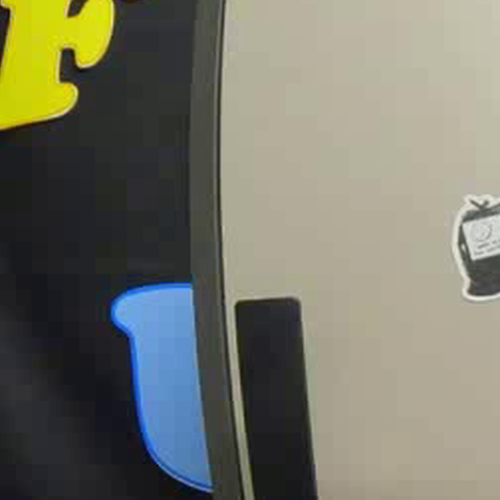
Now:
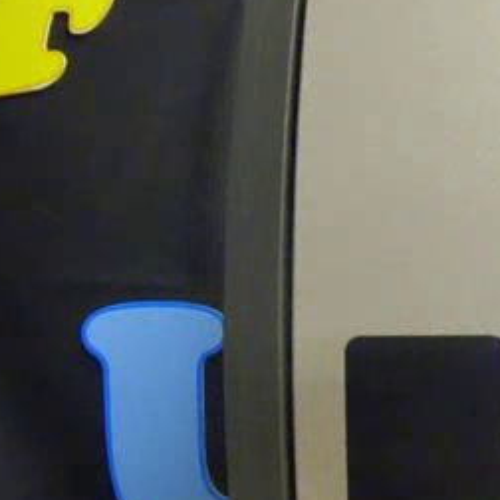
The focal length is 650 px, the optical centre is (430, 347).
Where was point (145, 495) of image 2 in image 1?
[169, 442]
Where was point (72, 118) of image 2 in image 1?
[85, 134]
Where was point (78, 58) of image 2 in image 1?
[87, 88]
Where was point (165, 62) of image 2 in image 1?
[159, 88]
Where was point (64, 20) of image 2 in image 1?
[70, 56]
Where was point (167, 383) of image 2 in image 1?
[179, 348]
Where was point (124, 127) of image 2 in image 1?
[131, 146]
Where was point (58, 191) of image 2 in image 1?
[82, 201]
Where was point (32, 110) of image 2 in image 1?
[53, 132]
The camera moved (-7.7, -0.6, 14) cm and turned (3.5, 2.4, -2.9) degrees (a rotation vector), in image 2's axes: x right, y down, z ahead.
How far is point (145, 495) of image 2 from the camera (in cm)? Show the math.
Match in image 1: (169, 442)
Lens distortion: too large to triangulate
Estimated depth ≈ 56.6 cm
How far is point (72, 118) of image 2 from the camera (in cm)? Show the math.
Match in image 1: (85, 134)
Lens distortion: too large to triangulate
Estimated depth ≈ 57.2 cm
